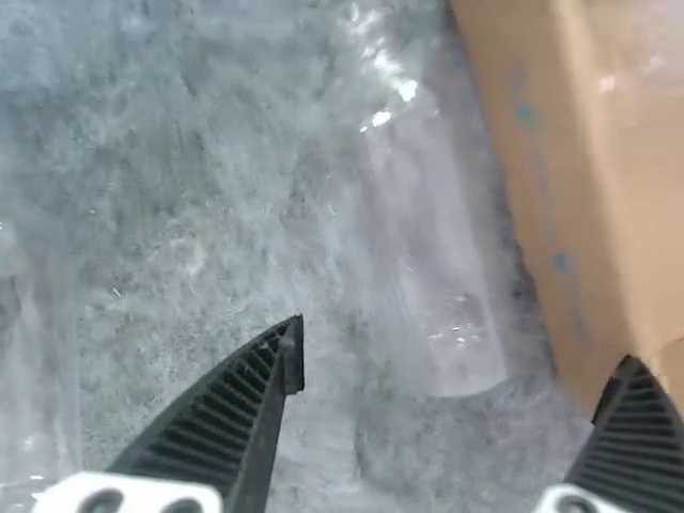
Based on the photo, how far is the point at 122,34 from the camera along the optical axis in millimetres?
148

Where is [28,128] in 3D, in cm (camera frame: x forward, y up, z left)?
(14.6, 3.9, 9.8)

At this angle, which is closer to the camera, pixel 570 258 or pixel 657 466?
pixel 657 466

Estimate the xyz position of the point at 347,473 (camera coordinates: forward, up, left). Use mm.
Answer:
(175, -78, 2)

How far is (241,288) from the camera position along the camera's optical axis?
0.530 feet

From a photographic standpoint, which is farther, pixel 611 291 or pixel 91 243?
pixel 91 243

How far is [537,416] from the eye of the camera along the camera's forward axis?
18.6 cm

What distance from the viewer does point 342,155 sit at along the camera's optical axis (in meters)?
0.163

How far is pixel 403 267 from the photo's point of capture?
17.1 cm

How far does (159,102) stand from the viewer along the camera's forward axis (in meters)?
0.152

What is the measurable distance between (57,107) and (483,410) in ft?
0.581

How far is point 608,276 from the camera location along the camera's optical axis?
13.0cm

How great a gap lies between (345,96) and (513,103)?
5.4cm

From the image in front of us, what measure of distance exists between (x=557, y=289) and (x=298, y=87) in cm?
10.9

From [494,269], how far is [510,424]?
60 millimetres

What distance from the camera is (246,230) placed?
16.0cm

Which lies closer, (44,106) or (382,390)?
(44,106)
